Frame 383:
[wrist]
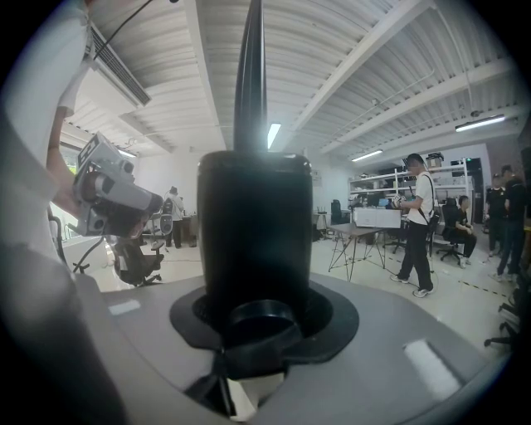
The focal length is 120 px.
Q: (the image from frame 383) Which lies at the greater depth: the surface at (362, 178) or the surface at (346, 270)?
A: the surface at (362, 178)
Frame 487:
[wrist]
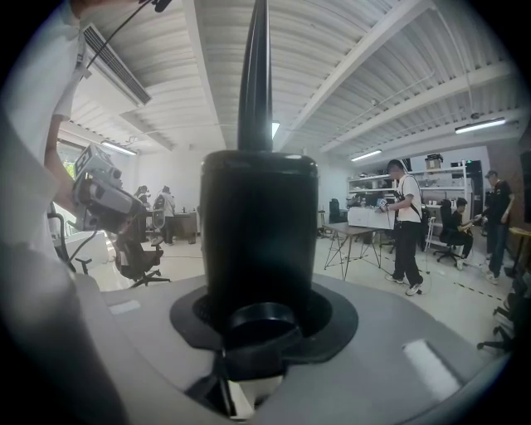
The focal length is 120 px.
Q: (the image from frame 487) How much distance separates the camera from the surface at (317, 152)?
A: The surface at (317, 152) sits about 3.87 m away.
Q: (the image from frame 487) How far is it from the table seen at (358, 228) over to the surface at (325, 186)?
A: Roughly 2.76 m.
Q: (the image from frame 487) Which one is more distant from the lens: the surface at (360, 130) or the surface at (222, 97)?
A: The surface at (360, 130) is further.
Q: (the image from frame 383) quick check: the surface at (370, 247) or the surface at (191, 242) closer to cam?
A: Pretty sure it's the surface at (370, 247).
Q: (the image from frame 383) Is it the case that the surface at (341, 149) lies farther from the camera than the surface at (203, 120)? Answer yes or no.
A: Yes.
